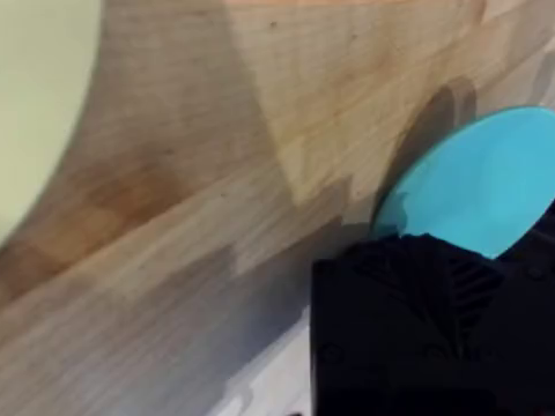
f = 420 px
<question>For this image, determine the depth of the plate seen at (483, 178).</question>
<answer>~0.191 m</answer>
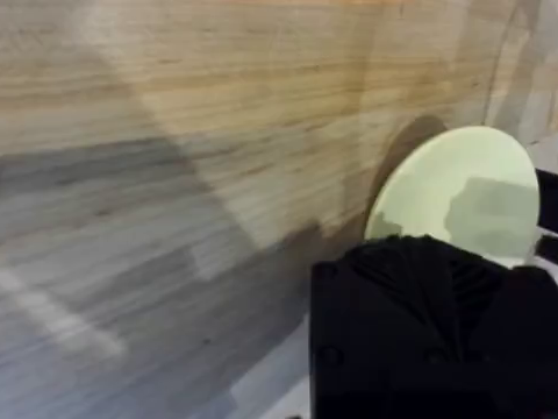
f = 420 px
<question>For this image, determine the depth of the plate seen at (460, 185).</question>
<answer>~0.211 m</answer>
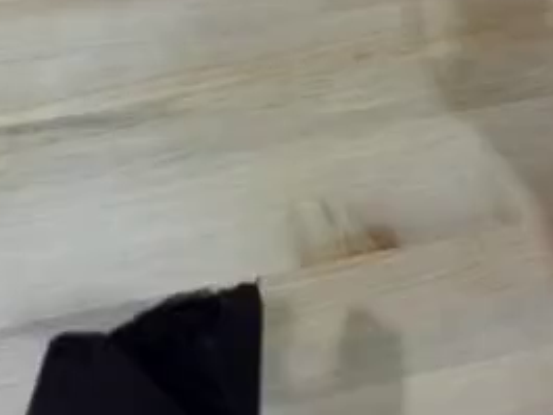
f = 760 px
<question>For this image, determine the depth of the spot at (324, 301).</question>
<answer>~0.535 m</answer>
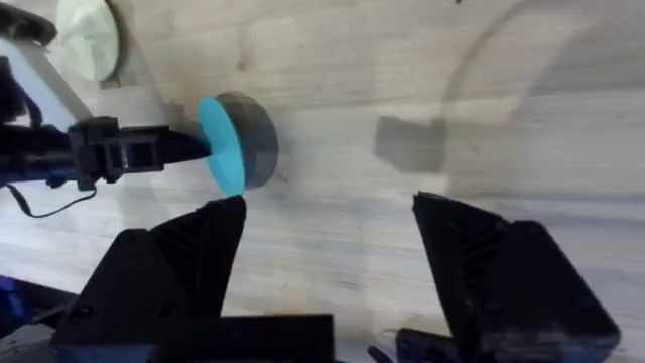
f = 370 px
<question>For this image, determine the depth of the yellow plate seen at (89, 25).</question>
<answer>~0.469 m</answer>
